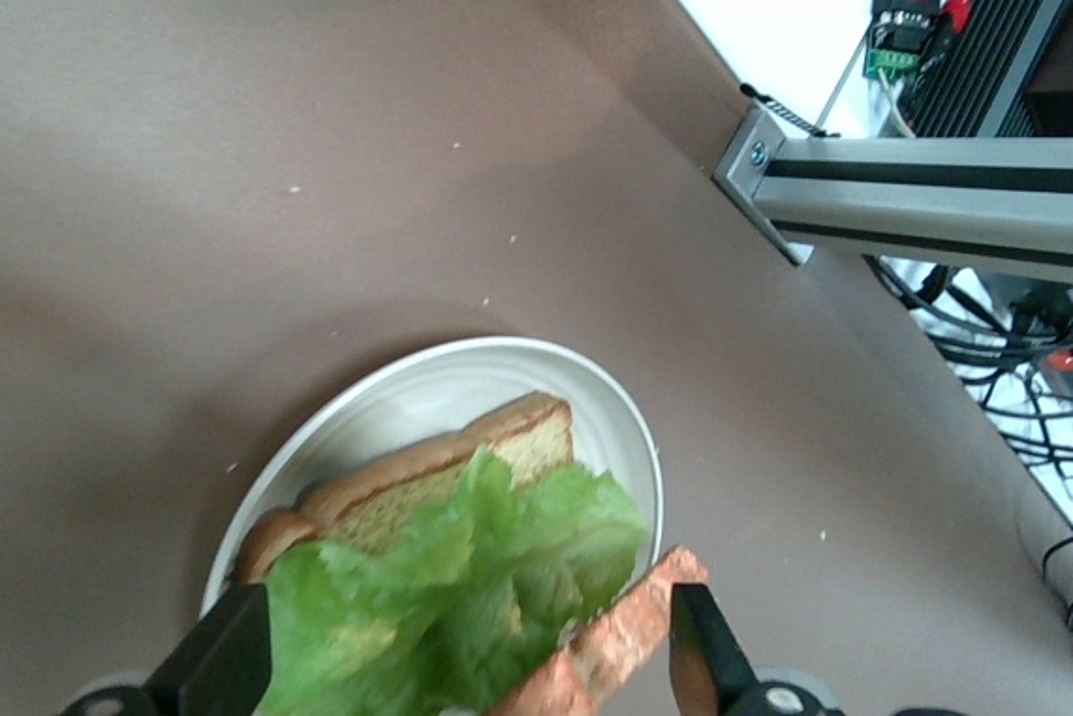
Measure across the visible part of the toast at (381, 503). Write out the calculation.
True size ~ 14.0 cm
Edges: (234, 571), (572, 416)
Apparent size = sqrt((572 - 234)**2 + (571 - 416)**2) = 372 px
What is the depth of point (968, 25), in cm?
40.0
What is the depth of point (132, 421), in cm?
22.8
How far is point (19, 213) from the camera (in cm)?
20.1
